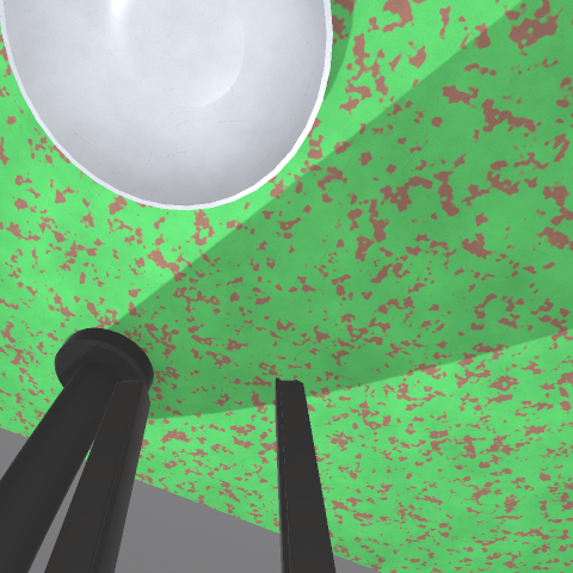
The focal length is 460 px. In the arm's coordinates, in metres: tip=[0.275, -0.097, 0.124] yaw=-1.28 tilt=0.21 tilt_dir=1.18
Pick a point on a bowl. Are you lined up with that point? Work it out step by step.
Bowl: pixel (172, 90)
Where the gripper would land: (294, 153)
Error right in the image ≈ -0.083 m
Error up in the image ≈ 0.025 m
Image right, in the arm's axes = (cos(yaw), sin(yaw)) = (cos(-1.28), sin(-1.28)) = (0.287, -0.958)
Image up, in the arm's axes = (-sin(yaw), cos(yaw)) = (0.958, 0.287)
Move = error right * image right + error up * image up = -0.083 * (0.287, -0.958) + 0.025 * (0.958, 0.287) = (0.000, 0.087) m
Goal = tip + move = (0.275, -0.097) + (0.000, 0.087) = (0.275, -0.010) m
Distance to move = sqrt(0.000^2 + 0.087^2) = 0.087 m
Lined up (within 0.02 m)? 0.087 >= 0.02, so no
